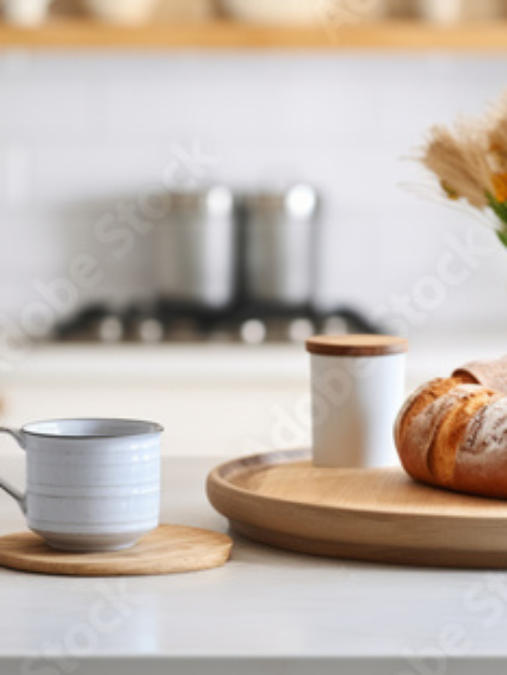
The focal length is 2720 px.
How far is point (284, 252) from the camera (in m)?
3.70
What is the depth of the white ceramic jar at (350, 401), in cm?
185.5
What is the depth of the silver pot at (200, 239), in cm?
368.6
